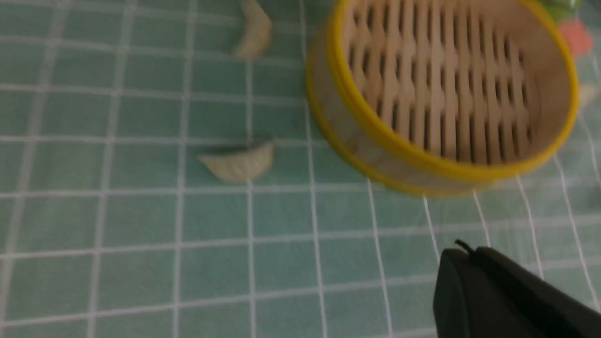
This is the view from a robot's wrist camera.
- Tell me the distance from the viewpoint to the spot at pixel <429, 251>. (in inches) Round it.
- 14 in.
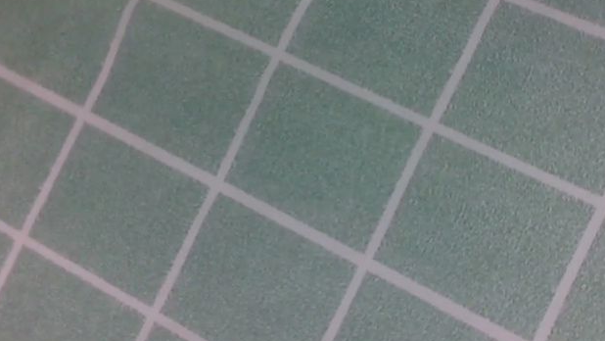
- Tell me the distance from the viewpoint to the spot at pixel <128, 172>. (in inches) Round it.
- 11 in.
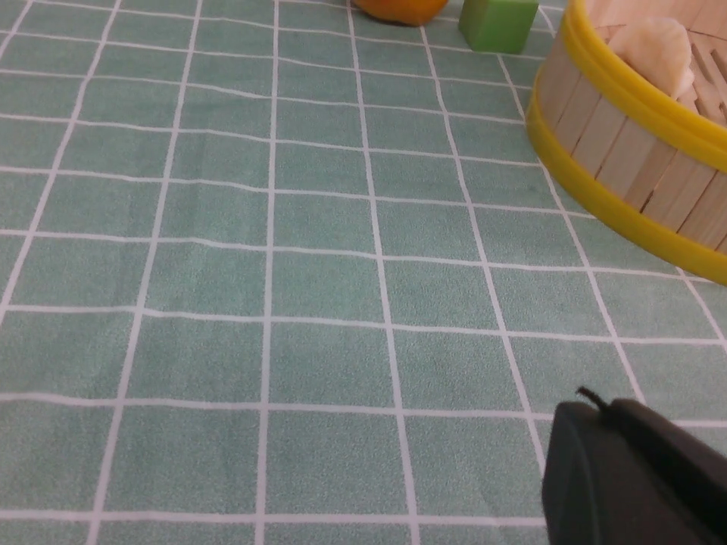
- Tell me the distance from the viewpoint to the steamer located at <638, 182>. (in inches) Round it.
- 13 in.
